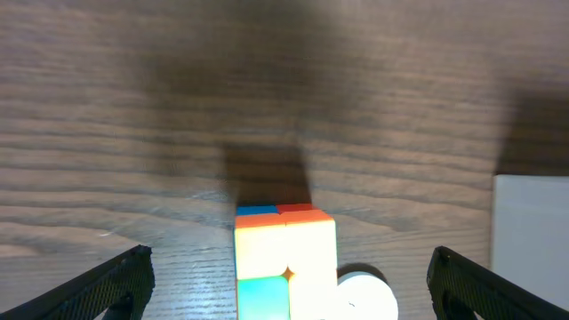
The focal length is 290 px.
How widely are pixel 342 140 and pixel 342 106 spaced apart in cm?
2.3

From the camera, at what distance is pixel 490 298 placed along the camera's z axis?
0.070 m

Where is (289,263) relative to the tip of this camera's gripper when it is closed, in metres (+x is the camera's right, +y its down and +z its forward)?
(0.002, 0.016, 0.043)

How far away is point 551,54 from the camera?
21.9cm

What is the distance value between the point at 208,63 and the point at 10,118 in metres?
0.116

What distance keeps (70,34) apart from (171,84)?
0.206ft

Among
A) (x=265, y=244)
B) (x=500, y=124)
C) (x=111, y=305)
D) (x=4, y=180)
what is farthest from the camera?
(x=500, y=124)

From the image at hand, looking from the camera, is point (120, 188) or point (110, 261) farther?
point (120, 188)

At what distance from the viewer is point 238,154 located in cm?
18.4

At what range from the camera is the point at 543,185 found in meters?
0.180

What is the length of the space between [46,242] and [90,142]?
6.3 cm

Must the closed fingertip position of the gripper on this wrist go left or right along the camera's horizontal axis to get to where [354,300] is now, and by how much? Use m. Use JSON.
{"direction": "right", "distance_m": 0.044}

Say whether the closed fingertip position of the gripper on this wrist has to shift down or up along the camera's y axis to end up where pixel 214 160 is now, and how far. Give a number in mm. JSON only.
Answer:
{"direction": "up", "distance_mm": 34}

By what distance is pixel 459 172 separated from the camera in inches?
8.22

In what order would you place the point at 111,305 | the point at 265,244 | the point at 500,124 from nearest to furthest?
the point at 111,305, the point at 265,244, the point at 500,124

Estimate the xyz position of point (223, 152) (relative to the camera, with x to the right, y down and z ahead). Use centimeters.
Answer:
(-4.0, -0.5, 18.2)

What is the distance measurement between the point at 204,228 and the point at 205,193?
0.074 ft

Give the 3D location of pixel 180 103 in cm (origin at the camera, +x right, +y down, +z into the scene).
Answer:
(-6.6, -3.5, 17.8)

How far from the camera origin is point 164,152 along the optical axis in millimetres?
177

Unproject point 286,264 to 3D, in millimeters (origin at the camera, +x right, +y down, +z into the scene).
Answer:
(0, 50, 138)

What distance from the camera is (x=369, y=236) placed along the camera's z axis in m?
0.199

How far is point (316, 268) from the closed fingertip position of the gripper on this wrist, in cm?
5.1

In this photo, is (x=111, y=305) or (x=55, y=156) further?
(x=55, y=156)

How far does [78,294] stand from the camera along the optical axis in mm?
65

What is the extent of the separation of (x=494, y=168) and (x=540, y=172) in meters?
0.041

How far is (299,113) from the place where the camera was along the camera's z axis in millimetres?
190

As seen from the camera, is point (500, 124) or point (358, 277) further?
point (500, 124)
